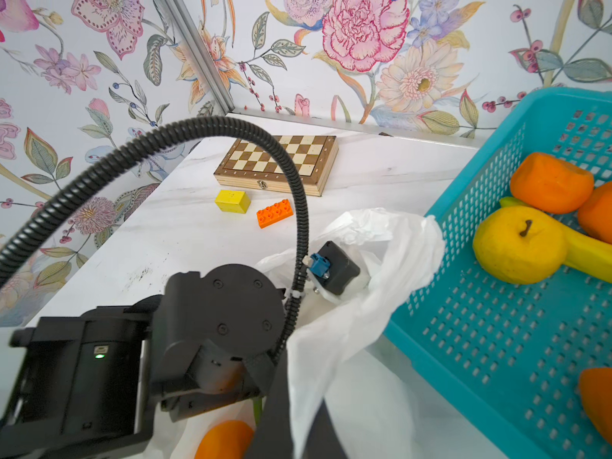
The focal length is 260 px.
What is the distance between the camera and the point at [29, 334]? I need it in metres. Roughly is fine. about 0.15 m
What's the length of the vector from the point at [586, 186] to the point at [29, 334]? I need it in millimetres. about 508 mm
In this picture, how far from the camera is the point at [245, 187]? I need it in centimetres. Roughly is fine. about 52 cm
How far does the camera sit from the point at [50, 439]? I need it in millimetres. about 130 mm
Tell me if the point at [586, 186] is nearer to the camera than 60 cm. yes
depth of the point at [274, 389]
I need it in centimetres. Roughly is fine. about 7 cm
